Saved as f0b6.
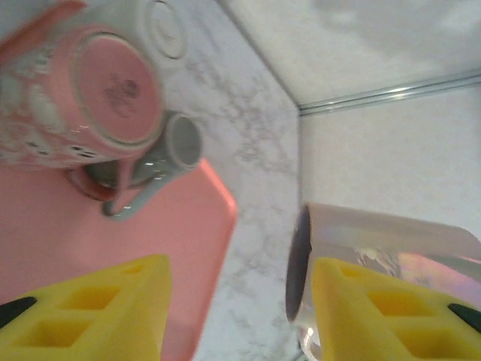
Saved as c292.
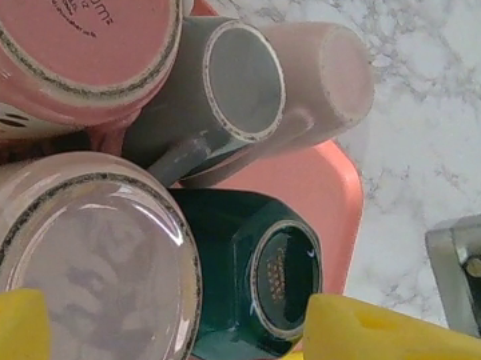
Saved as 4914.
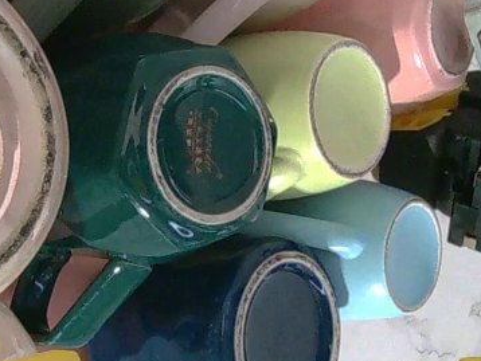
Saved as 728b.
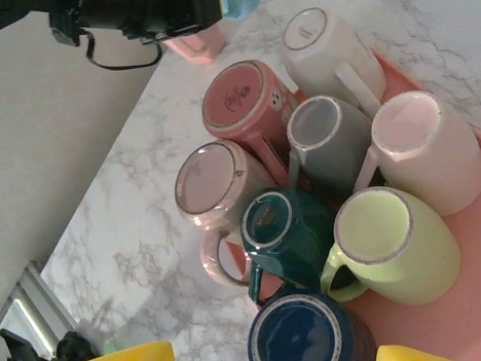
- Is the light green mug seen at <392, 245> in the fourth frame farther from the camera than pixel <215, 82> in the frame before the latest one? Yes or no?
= Yes
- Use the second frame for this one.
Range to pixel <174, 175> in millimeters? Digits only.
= 222
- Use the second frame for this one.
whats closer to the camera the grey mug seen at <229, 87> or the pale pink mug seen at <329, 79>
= grey mug
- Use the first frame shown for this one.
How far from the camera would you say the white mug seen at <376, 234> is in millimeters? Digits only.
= 183
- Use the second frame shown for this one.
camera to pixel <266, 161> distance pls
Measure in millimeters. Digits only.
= 388
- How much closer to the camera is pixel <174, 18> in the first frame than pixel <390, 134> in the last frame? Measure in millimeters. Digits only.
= 44
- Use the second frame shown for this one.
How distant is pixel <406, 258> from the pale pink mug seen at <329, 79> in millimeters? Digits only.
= 330
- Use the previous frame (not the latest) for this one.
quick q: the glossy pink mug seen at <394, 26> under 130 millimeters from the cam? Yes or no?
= No
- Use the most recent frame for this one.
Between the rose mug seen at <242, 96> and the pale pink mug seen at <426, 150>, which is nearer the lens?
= pale pink mug
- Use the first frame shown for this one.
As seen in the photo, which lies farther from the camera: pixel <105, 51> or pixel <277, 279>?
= pixel <277, 279>
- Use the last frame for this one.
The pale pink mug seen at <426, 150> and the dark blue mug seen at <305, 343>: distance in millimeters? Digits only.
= 163
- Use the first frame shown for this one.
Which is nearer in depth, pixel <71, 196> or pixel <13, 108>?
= pixel <13, 108>
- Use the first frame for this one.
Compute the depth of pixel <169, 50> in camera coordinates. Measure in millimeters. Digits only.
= 243
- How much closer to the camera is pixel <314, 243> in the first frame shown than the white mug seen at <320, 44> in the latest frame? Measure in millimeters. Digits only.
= 187
